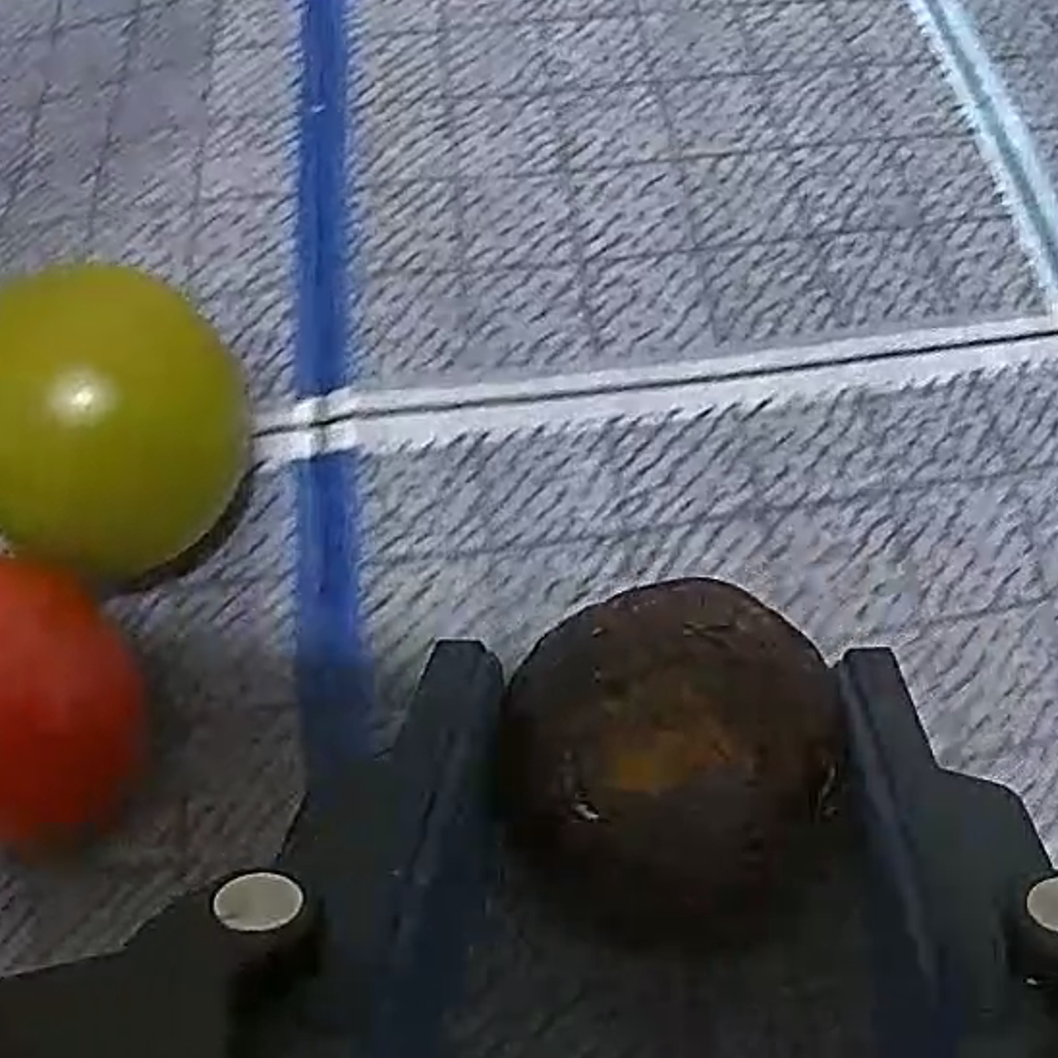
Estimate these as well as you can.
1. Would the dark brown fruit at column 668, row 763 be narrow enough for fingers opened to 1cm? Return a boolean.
False
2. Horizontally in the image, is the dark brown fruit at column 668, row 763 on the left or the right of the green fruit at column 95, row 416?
Right
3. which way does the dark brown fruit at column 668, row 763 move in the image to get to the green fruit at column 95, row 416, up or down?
Up
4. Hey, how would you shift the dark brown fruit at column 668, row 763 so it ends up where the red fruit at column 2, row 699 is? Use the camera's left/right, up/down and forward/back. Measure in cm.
Left by 6.4cm, then up by 0.3cm, then back by 0.2cm
